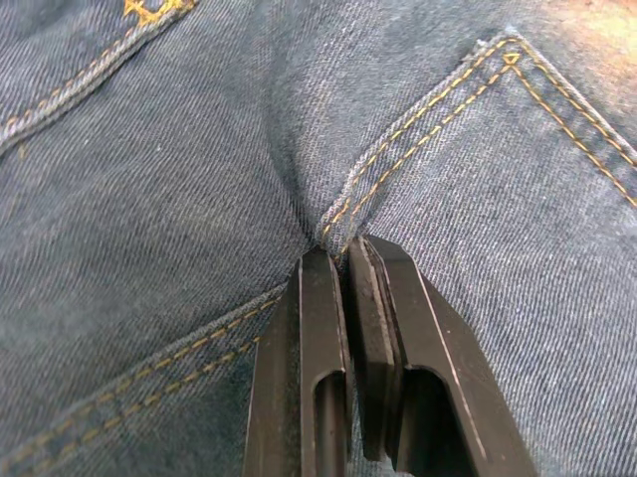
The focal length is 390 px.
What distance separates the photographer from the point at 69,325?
0.289 ft

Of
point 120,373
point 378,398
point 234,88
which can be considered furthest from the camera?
point 234,88

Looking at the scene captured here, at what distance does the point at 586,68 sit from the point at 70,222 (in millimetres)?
147

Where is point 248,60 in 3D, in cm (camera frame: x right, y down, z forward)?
(-2.0, -5.0, 11.0)

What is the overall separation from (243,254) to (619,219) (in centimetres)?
10.0

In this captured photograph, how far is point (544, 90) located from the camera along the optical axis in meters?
0.111

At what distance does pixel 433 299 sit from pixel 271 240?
0.044m

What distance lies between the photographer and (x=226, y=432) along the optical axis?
8.3cm

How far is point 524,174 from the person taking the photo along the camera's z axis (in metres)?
0.104

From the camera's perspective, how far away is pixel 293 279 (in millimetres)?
76

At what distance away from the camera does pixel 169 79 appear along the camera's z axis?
4.22 inches

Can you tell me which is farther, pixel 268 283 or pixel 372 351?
pixel 268 283

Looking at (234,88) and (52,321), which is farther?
(234,88)

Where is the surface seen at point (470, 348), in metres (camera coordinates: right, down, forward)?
(0.024, 0.018, 0.062)

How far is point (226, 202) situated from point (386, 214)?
0.135ft

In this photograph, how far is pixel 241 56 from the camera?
4.36 inches

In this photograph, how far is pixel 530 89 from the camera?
111 millimetres

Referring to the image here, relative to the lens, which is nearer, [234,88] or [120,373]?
[120,373]

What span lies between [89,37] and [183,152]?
44 mm

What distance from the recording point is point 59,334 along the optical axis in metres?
0.087

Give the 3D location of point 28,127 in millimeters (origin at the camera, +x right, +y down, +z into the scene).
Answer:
(-75, -28, 100)

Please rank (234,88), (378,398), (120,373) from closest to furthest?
(378,398), (120,373), (234,88)

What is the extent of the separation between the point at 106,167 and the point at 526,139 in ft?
0.371
